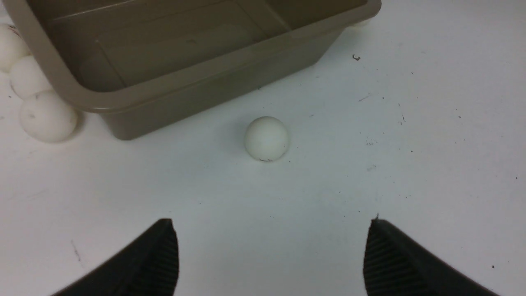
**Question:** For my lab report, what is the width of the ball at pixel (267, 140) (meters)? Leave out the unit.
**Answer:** 0.039

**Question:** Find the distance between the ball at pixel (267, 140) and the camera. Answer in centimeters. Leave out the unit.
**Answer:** 31.2

